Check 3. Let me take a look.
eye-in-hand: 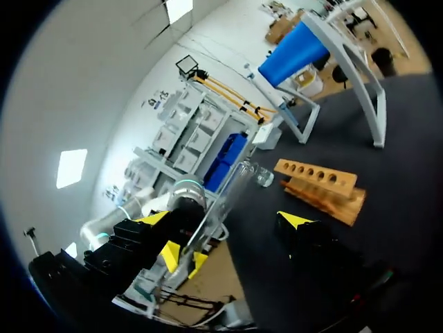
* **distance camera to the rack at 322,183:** 0.21 metres
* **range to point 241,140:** 1.88 metres
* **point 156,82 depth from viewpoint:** 2.14 metres
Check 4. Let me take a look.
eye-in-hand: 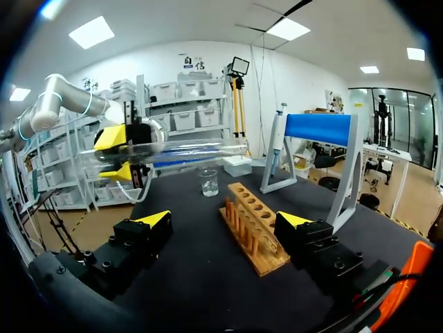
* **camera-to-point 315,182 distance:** 2.03 metres
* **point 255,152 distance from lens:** 2.81 metres
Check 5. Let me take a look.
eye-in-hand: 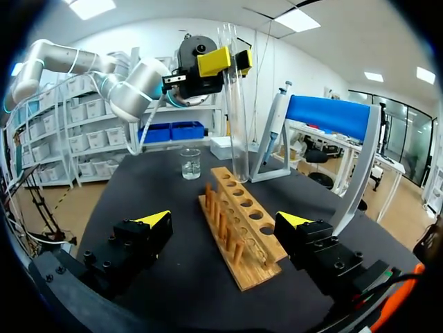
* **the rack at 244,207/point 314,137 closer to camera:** The rack at 244,207
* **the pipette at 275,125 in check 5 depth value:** 0.34 metres
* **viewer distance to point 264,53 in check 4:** 2.40 metres
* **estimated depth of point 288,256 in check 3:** 0.26 metres
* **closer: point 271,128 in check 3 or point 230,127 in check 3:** Point 271,128 in check 3
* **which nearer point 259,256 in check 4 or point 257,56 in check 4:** Point 259,256 in check 4
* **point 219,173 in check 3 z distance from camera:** 1.92 metres
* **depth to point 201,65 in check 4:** 2.12 metres
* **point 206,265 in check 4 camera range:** 0.24 metres
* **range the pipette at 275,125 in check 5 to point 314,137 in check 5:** 3.12 metres
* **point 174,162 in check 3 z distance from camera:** 2.25 metres
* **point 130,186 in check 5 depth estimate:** 0.39 metres
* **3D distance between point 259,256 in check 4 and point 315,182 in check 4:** 2.29 metres
